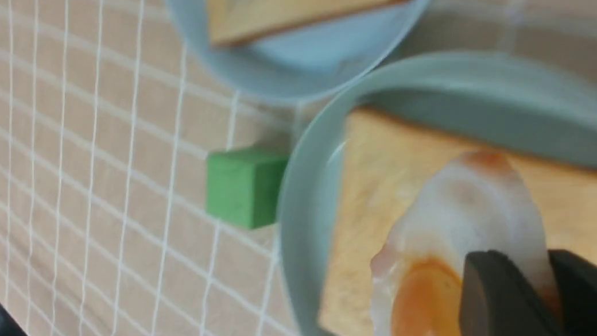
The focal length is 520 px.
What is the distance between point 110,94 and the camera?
388mm

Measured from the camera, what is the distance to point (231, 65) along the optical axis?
283mm

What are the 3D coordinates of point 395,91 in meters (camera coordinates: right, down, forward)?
(0.043, -0.034, 0.227)

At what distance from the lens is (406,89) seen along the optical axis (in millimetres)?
225

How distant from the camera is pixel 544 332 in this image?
7.8 cm

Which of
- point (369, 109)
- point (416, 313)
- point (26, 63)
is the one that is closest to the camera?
point (416, 313)

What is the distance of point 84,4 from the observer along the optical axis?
0.392m

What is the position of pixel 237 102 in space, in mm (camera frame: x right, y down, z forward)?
(-36, -38, 304)

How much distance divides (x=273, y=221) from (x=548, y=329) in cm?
20.4

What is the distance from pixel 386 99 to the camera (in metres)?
0.229

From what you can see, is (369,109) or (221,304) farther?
(221,304)

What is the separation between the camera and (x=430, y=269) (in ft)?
0.431

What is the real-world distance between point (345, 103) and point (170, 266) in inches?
7.91

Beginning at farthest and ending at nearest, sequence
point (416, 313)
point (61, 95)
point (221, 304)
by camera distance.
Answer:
1. point (61, 95)
2. point (221, 304)
3. point (416, 313)

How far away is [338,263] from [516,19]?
0.429ft

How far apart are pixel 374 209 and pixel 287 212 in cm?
5.5

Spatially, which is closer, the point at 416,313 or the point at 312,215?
the point at 416,313

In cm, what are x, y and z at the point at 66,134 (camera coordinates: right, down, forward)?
(-19.2, -2.8, 44.0)

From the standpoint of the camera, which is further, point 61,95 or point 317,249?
point 61,95

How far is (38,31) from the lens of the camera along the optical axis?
0.444m

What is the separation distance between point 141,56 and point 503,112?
24.8cm

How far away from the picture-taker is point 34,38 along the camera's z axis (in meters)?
0.450

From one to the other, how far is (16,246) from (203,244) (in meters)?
0.295
